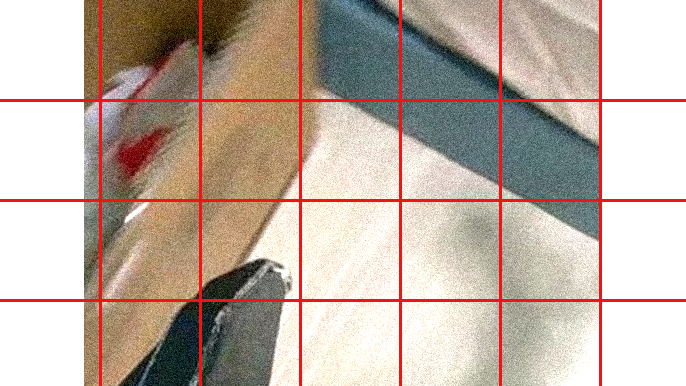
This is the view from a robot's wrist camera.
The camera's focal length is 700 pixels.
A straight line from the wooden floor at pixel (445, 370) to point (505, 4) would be 0.388 m long.
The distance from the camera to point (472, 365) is 0.705 m.
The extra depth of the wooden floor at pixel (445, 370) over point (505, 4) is 0.234 m.
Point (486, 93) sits 0.570 m from the camera.
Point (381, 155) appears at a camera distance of 0.787 m.
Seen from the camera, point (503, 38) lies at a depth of 0.500 m.
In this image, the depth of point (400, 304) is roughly 0.731 m.
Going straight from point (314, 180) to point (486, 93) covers 0.260 m.
